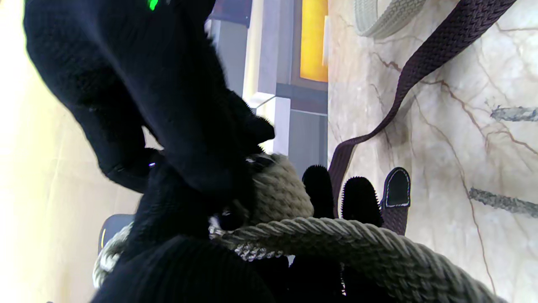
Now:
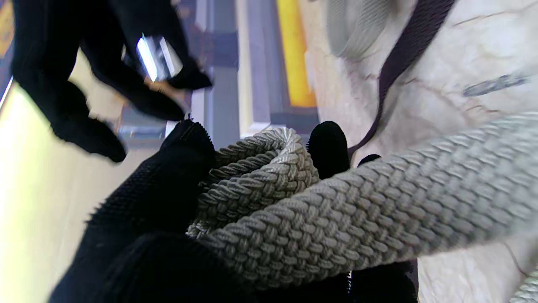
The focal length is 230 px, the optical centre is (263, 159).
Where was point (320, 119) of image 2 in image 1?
[329, 97]
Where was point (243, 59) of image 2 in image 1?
[255, 16]
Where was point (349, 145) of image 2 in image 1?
[354, 133]
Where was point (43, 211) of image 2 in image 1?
[33, 159]
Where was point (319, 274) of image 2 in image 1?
moved
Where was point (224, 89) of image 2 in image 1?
[231, 47]
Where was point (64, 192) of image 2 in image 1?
[55, 143]
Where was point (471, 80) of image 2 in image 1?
[504, 101]
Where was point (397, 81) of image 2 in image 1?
[420, 81]
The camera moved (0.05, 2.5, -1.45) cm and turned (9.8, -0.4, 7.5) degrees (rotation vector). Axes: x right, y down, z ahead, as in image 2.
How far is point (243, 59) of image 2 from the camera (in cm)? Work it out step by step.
Same point in image 1: (255, 16)
Lens distortion: small
With the camera's turn undone = (255, 16) rotated by (-9.8, 0.4, -7.5) degrees = (243, 68)
Shift in y = 68 - 59 = 9 px, too small to triangulate
Depth by eye ≈ 54.2 cm
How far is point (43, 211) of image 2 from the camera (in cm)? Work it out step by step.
Same point in image 1: (33, 159)
Lens distortion: small
With the camera's turn undone = (33, 159) rotated by (-9.8, 0.4, -7.5) degrees = (35, 229)
Shift in y = 229 - 211 = 18 px
Pixels from centre = 229 - 159 = 70 px
Depth = (focal length × move down - pixels from centre × move ahead) / shift = (230 × 2.5 - 70 × (-1.45)) / 18 = (575 - (-101.5)) / 18 = 676.5 / 18 = 37.6 cm
